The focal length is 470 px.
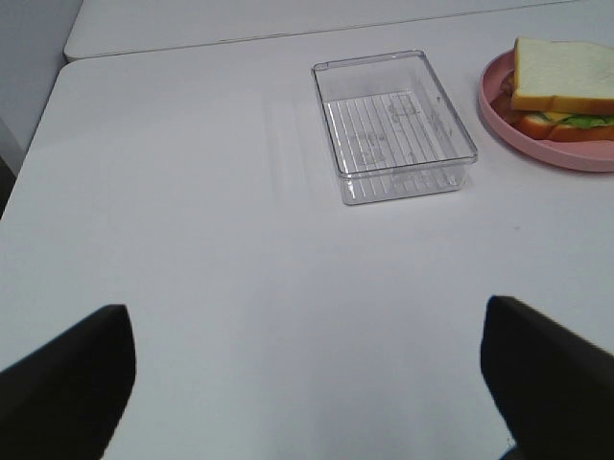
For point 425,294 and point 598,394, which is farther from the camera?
point 425,294

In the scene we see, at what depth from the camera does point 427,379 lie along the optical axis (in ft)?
1.170

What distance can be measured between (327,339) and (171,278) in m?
0.152

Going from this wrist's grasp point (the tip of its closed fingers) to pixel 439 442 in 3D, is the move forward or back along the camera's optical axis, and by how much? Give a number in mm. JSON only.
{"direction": "forward", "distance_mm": 208}

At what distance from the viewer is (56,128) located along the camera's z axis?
0.575 m

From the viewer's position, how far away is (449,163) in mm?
446

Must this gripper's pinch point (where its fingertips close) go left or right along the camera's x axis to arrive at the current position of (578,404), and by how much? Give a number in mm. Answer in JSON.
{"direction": "right", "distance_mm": 48}

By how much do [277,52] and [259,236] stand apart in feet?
1.056

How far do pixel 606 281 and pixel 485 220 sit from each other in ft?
0.355

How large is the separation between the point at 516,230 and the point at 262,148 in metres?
0.277

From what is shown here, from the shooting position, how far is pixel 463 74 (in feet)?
1.986

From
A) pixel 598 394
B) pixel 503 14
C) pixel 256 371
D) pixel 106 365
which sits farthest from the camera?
pixel 503 14

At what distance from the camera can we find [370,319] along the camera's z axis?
0.391 m

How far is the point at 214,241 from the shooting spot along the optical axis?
1.486 feet

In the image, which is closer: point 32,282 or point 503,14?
point 32,282

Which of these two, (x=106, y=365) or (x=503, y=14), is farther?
(x=503, y=14)

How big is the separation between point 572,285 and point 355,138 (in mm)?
260

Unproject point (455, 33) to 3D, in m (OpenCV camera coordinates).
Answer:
(0.210, -0.247, 0.669)

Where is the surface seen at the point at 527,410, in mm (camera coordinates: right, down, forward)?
(47, 43, 101)

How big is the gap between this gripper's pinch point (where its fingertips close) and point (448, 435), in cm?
26.4

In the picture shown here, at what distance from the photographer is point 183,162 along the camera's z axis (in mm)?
526

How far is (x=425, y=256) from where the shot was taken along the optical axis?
1.409 feet

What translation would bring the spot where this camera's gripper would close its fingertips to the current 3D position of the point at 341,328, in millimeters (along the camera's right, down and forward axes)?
(29, 66, 267)

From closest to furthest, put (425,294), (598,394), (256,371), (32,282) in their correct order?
1. (598,394)
2. (256,371)
3. (425,294)
4. (32,282)

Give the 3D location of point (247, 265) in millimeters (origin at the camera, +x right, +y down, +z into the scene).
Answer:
(-53, 52, 432)

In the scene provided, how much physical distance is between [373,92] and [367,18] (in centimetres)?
18.3

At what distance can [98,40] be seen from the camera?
705 mm
